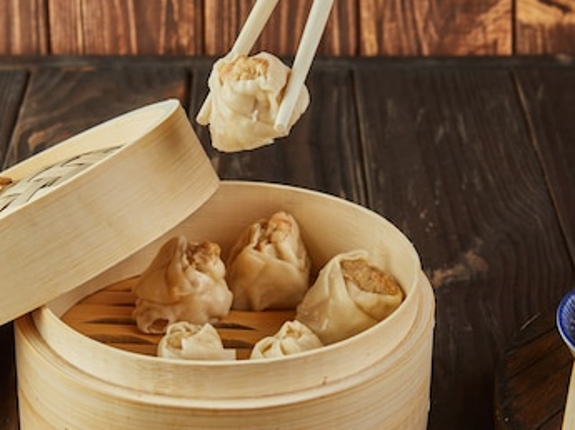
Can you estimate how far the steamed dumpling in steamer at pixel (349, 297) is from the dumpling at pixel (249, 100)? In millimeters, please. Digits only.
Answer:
116
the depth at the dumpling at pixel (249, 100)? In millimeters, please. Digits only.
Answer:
1073
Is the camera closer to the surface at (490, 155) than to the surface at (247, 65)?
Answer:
Nope
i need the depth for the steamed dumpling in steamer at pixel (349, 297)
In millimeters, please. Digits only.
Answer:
1106
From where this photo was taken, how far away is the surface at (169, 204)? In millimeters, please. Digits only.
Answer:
1099
